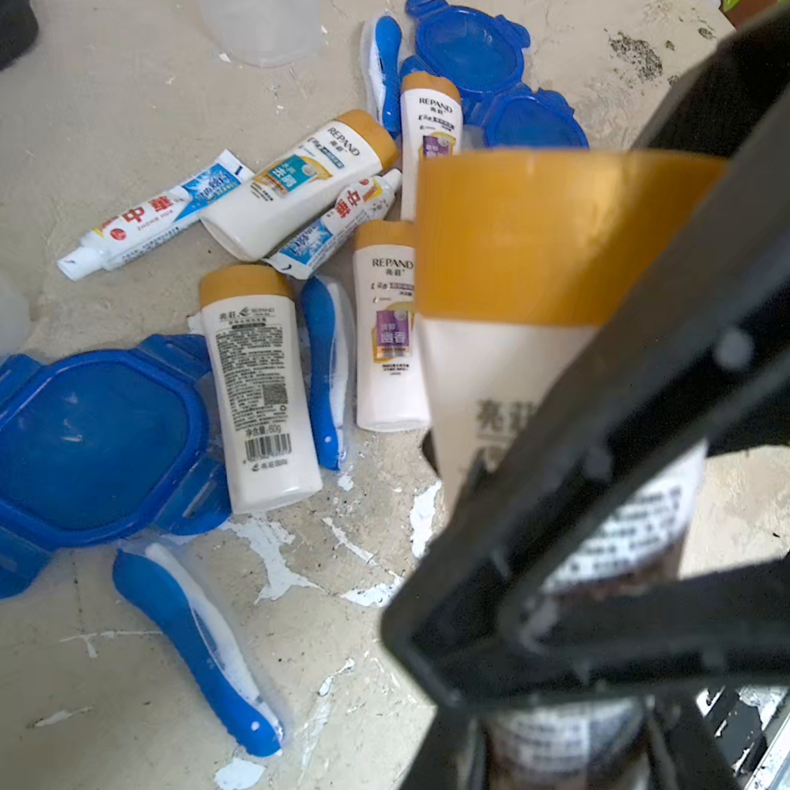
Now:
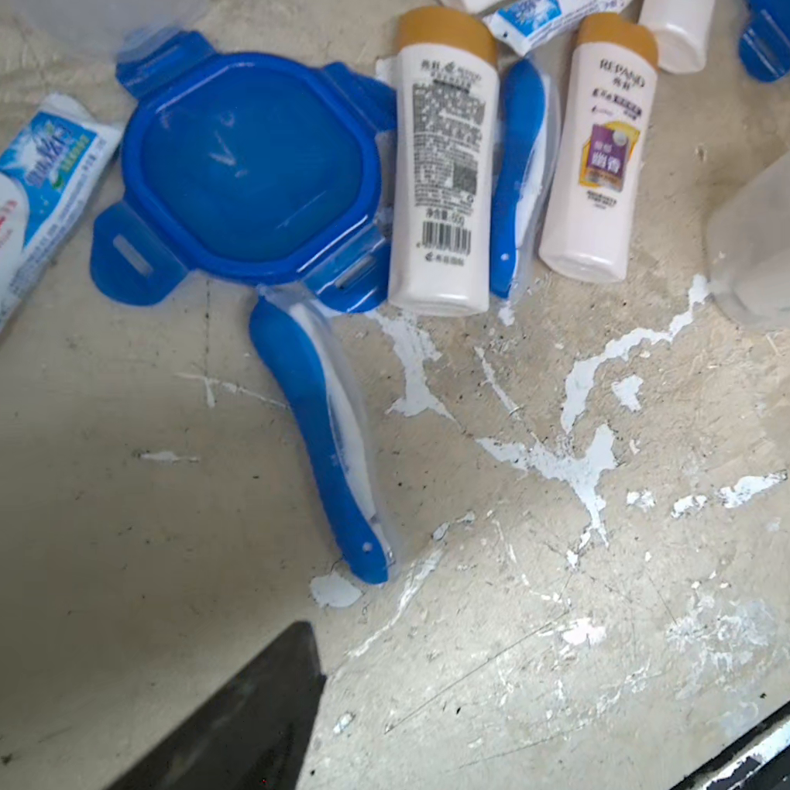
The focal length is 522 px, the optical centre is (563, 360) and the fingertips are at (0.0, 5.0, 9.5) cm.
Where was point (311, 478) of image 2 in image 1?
[195, 685]
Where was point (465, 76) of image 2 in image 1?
[259, 313]
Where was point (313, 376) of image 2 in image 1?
[177, 599]
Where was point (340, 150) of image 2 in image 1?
[165, 405]
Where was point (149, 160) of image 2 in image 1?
out of view
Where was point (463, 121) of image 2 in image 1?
[264, 349]
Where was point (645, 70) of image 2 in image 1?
[411, 254]
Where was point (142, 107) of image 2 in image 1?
out of view
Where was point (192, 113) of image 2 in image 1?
[33, 417]
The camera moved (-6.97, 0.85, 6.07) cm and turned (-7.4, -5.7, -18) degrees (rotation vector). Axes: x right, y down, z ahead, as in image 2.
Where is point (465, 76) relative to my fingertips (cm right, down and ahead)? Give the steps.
Same point in image 1: (259, 313)
Lens distortion: small
Without the rotation = (259, 313) rotated by (7.4, 5.7, 18) degrees = (355, 166)
Disparity in x = 355 - 465 = -110 px
Pixels from centre = 355 - 563 = -208 px
Depth = (focal length * move right - pixels from centre * move ahead) / disparity = (522 * (-6.97) - (-208) * 6.07) / (-110) = (-3638.34 - (-1262.56)) / (-110) = -2375.78 / (-110) = 21.6 cm
Right of the camera: about -4.1 cm
Down from the camera: about -11.0 cm
Offset = (right, down, depth) - fingertips = (-4.1, -11.0, 21.6) - (0.0, 5.0, 9.5) = (-4.1, -16.0, 12.1) cm
Would closing now pinch that exact spot? no
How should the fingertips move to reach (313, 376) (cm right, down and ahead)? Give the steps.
Same point in image 1: (177, 599)
Lens distortion: small
Without the rotation = (177, 599) rotated by (7.4, 5.7, 18) degrees = (224, 402)
Disparity in x = 224 - 313 = -89 px
Pixels from centre = 224 - 563 = -339 px
Depth = (focal length * move right - pixels from centre * move ahead) / disparity = (522 * (-6.97) - (-339) * 6.07) / (-89) = (-3638.34 - (-2057.73)) / (-89) = -1580.61 / (-89) = 17.8 cm
Right of the camera = (x - centre x) * depth / focal length = (313 - 563) * 17.8 / 522 = -8.5 cm
Down from the camera = (y - centre y) * depth / focal length = (376 - 360) * 17.8 / 522 = 0.5 cm
Offset = (right, down, depth) - fingertips = (-8.5, 0.5, 17.8) - (0.0, 5.0, 9.5) = (-8.5, -4.5, 8.3) cm
Would closing now pinch that exact spot? no
